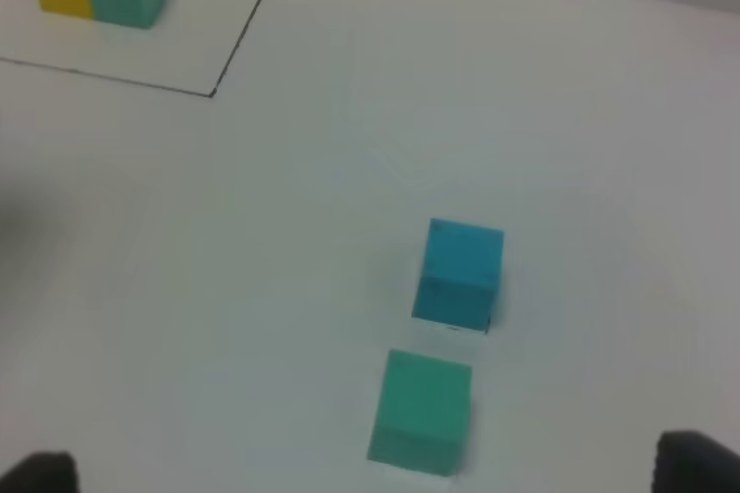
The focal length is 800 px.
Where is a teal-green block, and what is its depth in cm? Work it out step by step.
Pixel: (422, 412)
Opposite edges: (412, 469), (436, 360)
Size in pixels = sqrt((436 - 412)^2 + (469 - 360)^2) = 112 px
True size: about 5.1 cm
Depth = focal length * true size / size in pixels = 800 * 5.1 / 112 = 36.4 cm
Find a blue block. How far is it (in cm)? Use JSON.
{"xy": [462, 274], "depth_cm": 39.6}
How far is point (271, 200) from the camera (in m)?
0.467
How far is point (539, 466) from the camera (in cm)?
37.6
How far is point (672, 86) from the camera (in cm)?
57.5
